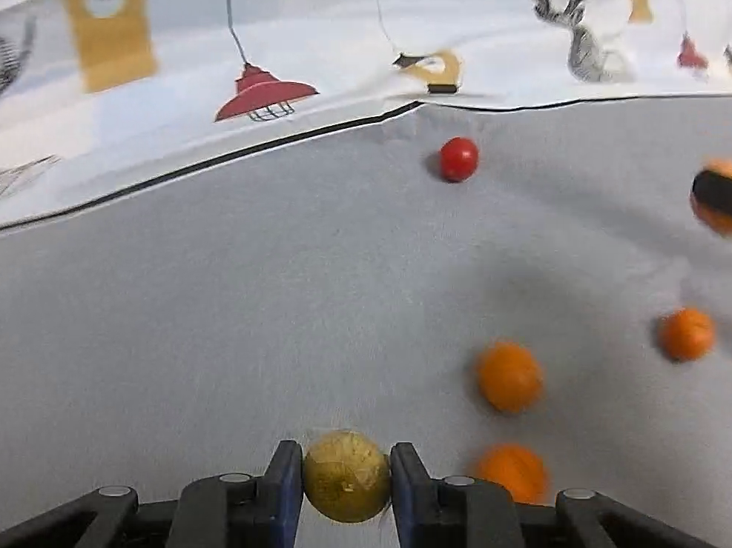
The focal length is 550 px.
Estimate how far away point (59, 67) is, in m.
0.347
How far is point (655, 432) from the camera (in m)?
0.297
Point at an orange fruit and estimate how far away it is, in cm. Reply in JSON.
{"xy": [506, 373], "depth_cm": 28.3}
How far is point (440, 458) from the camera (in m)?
0.274
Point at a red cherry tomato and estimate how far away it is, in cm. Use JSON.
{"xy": [457, 155], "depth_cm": 36.3}
